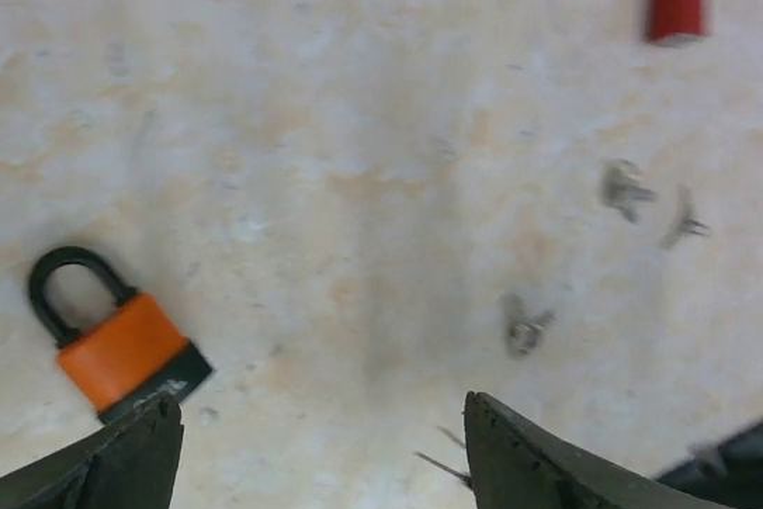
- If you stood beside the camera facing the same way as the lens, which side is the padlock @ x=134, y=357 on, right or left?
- Left.
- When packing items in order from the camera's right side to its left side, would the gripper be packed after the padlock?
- No.
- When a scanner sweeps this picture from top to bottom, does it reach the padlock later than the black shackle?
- Yes.
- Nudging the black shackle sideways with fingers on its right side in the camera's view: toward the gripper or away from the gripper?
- Away from the gripper.
